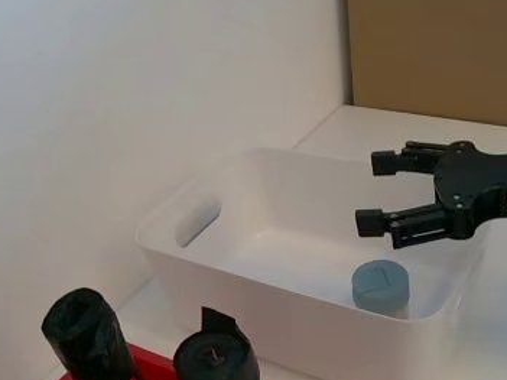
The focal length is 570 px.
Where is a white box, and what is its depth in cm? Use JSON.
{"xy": [256, 243], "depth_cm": 68.2}
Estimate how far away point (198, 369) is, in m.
0.323
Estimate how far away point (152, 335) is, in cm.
58.5
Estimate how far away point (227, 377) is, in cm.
31.7
